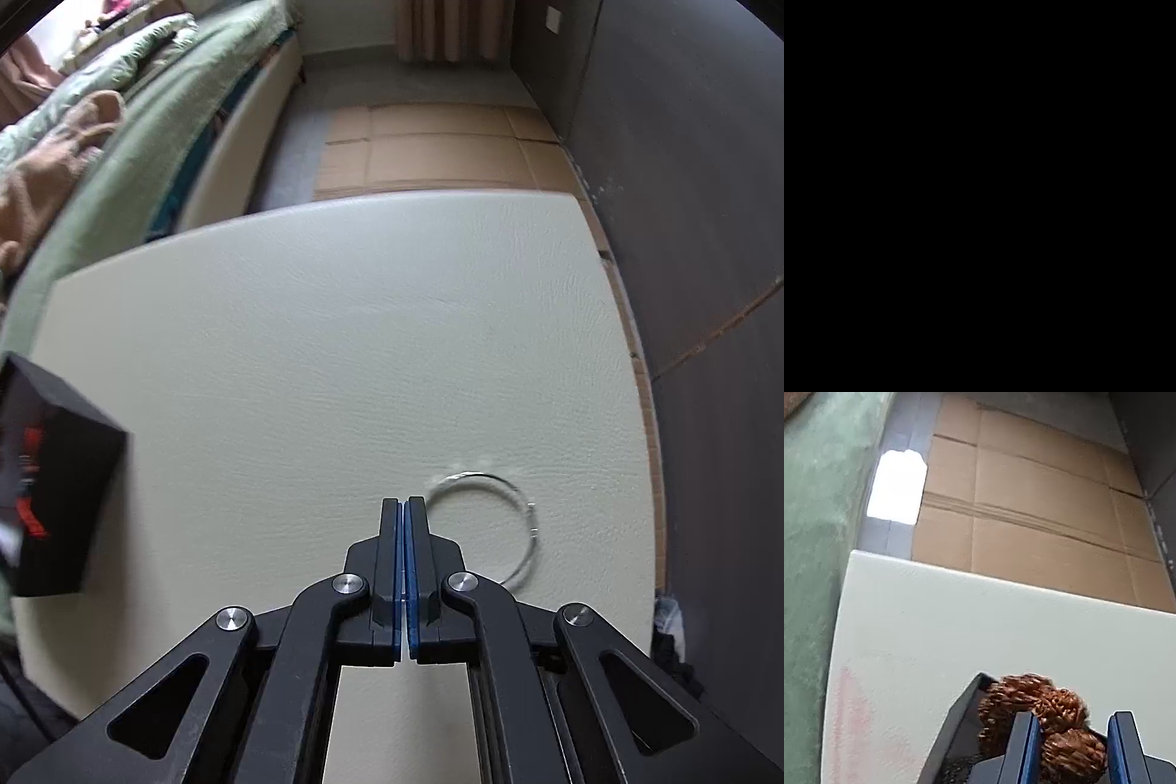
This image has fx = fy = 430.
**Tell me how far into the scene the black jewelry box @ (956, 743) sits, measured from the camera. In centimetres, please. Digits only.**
18.0

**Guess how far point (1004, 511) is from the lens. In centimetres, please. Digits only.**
103.2

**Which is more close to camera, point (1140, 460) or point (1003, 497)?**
point (1003, 497)

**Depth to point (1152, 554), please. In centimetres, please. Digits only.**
113.2

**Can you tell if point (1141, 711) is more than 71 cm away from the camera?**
Nope.

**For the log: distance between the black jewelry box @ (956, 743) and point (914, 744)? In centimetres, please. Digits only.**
6.4

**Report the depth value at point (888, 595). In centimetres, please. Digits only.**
28.4

